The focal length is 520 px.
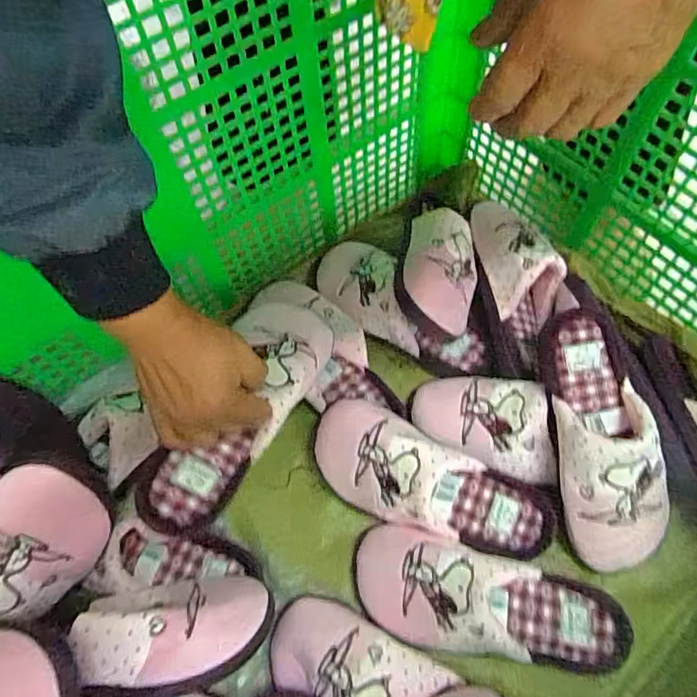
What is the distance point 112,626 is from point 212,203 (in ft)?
1.226

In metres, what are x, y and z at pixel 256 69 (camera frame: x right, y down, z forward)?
(-0.077, -0.235, 0.441)

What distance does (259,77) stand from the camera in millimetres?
447

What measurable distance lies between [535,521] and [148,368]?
14.84 inches

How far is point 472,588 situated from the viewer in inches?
17.16

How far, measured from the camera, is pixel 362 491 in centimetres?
50.4

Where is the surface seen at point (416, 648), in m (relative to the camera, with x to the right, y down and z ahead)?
(0.058, 0.259, 0.450)

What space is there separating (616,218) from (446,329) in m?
0.215

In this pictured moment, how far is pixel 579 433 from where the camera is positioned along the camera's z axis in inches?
18.09

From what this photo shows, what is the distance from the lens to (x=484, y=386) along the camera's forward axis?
21.38 inches

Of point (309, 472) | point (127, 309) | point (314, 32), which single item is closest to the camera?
point (127, 309)

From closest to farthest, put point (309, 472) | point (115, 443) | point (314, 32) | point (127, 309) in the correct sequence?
point (127, 309) < point (314, 32) < point (115, 443) < point (309, 472)

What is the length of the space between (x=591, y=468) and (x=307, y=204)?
0.405 meters

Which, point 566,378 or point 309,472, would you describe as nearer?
point 566,378

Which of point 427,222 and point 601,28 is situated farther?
point 427,222

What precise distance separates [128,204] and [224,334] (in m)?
0.119

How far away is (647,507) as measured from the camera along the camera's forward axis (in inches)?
18.41

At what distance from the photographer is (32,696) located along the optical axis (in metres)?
0.341

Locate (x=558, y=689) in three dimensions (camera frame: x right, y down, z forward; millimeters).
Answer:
(187, 304, 464)

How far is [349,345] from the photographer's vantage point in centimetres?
59.1

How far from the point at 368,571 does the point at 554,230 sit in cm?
43.7

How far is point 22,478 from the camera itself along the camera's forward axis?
1.360ft

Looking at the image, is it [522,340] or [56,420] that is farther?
[522,340]
